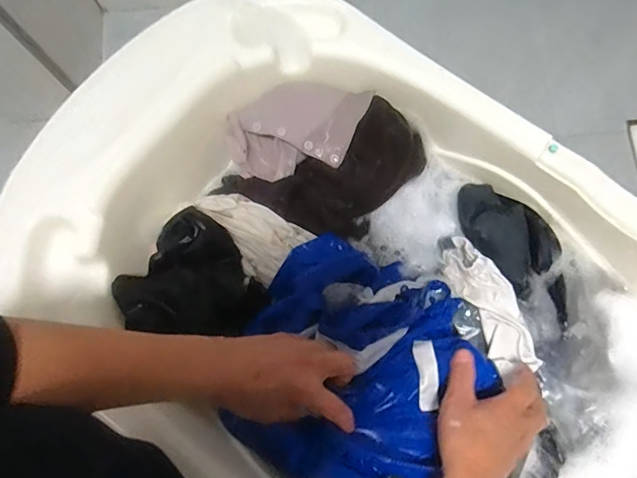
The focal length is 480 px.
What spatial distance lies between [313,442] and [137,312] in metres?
0.229

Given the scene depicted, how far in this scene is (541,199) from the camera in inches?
23.10

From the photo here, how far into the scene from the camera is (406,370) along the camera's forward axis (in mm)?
507

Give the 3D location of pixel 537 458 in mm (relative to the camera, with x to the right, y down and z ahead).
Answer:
(236, 236, 511)

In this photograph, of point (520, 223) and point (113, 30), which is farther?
point (113, 30)

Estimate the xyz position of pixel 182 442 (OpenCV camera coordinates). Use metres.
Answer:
(-0.120, 0.181, 0.433)

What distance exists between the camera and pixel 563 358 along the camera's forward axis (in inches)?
22.04

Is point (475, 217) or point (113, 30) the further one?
point (113, 30)

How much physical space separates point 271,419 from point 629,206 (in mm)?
436

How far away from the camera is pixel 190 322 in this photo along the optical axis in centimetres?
51.3

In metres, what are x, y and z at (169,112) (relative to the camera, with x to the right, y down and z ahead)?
(-0.169, -0.144, 0.558)

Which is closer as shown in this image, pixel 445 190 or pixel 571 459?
pixel 571 459

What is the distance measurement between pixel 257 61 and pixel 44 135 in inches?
9.98

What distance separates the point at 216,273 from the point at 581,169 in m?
0.420

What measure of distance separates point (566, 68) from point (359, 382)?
0.629 m

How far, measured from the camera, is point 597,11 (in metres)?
0.757

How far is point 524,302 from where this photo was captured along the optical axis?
57.4 cm

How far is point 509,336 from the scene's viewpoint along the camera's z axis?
55.1 cm

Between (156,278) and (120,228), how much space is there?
0.251 ft

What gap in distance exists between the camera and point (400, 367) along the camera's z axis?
50.7 cm

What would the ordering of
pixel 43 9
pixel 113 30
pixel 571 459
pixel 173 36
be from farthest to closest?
pixel 113 30 → pixel 43 9 → pixel 173 36 → pixel 571 459

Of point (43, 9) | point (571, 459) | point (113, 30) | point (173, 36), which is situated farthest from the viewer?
point (113, 30)

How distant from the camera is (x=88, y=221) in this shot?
0.531 metres
